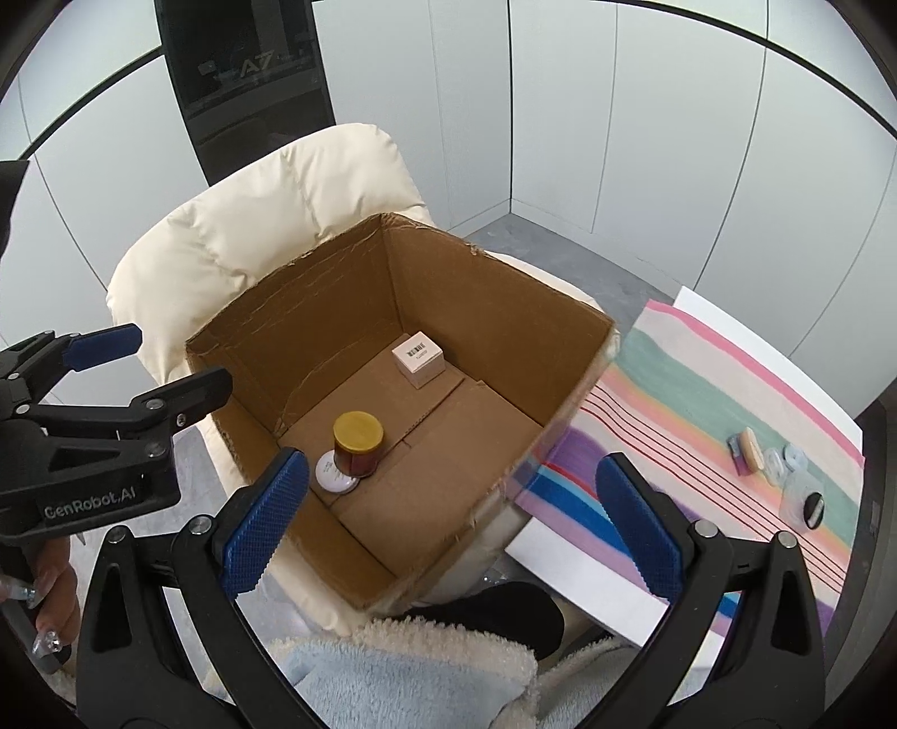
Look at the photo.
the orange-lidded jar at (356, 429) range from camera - 14 inches.
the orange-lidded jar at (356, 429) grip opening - 2 inches.
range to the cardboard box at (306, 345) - 16 inches.
